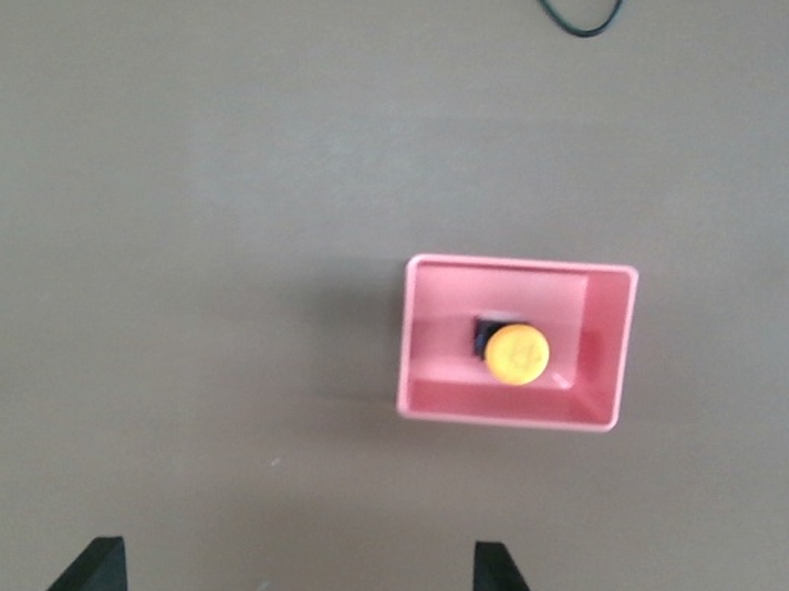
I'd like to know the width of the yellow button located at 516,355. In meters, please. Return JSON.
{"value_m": 0.039}

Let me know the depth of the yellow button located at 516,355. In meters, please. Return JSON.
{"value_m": 0.376}

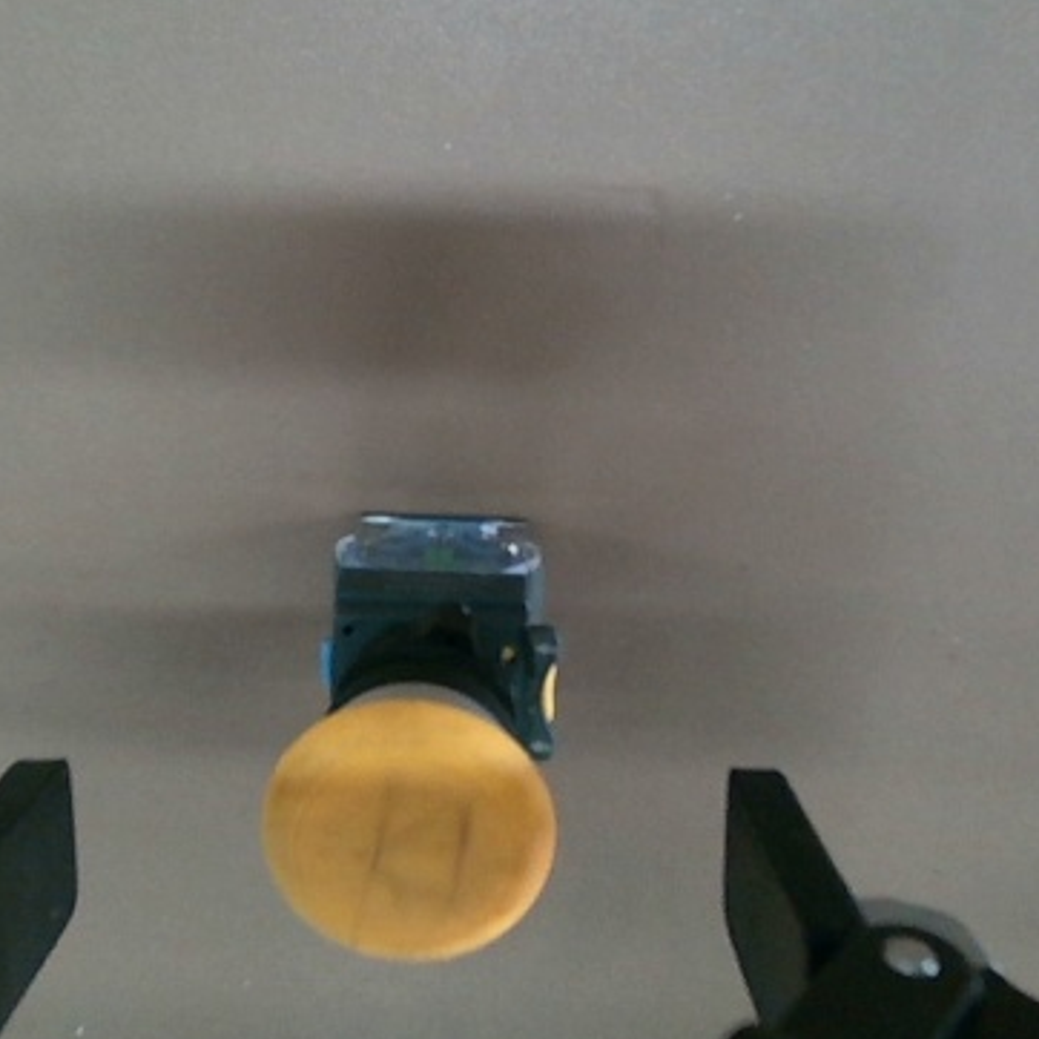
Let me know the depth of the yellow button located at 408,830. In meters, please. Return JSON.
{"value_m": 0.139}

